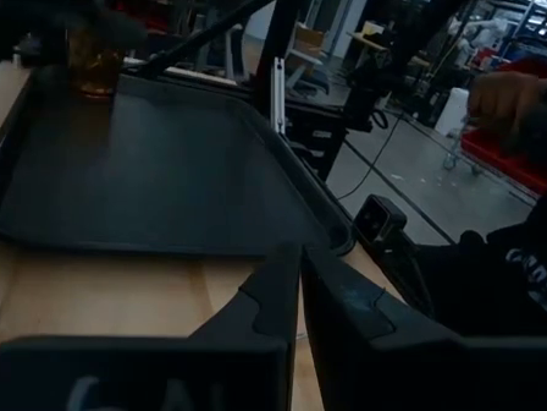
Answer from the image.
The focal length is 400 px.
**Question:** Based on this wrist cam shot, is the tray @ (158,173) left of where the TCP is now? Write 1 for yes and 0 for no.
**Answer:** 1

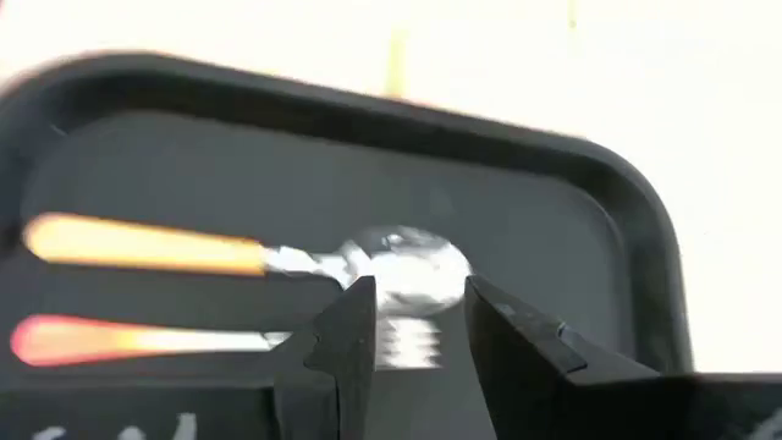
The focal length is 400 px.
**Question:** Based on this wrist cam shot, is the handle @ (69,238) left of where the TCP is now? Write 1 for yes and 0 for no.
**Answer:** 1

